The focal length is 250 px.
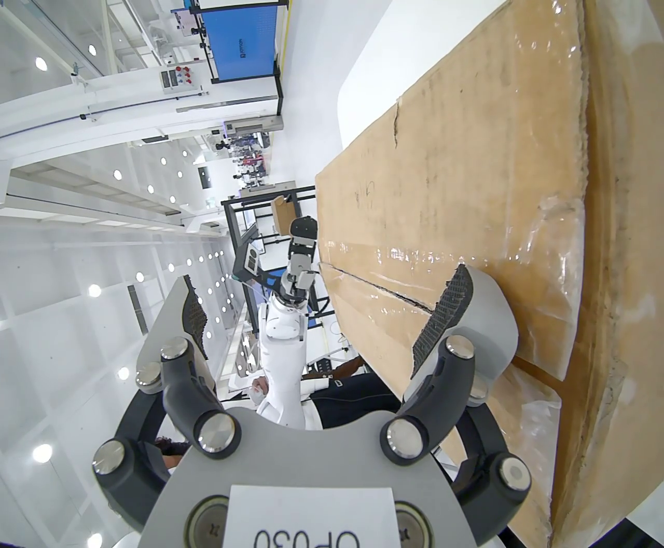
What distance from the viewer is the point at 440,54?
0.27m

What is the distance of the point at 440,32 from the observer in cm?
26.2

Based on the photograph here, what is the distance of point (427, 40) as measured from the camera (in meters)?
0.28

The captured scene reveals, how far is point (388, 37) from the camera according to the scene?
0.35 m

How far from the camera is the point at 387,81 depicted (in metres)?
0.39

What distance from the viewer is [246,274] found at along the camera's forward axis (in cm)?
44.2

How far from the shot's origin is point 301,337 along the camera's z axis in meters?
0.57

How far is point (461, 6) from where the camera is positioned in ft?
0.74

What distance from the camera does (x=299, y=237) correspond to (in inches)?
18.14
